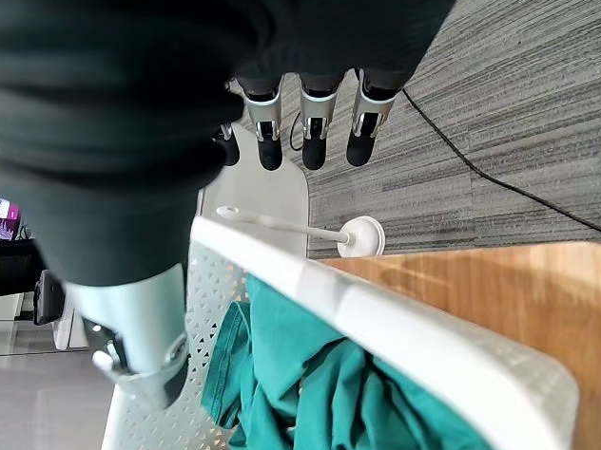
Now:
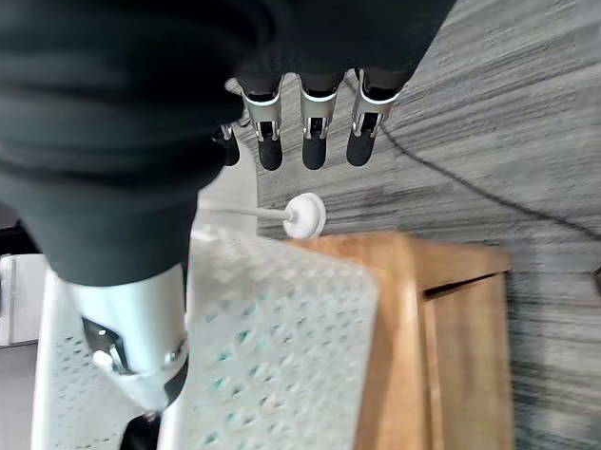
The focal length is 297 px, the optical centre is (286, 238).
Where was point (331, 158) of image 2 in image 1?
[391, 181]
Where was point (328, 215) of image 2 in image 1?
[390, 240]
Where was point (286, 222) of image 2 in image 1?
[340, 244]
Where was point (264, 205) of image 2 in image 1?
[316, 226]
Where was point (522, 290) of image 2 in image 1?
out of view
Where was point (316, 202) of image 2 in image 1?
[374, 226]
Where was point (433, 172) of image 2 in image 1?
[519, 198]
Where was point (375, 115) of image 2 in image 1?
on the gripper
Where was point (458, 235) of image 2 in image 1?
hidden
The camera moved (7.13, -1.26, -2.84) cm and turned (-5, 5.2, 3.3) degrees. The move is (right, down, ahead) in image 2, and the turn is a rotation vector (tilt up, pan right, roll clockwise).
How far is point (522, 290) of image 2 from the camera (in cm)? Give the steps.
Same point in image 1: out of view, so can't triangulate
Estimated depth ≈ 46.8 cm
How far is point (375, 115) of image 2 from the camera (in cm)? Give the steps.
Same point in image 1: it moves with the camera, so can't triangulate
Estimated depth ≈ 14.4 cm
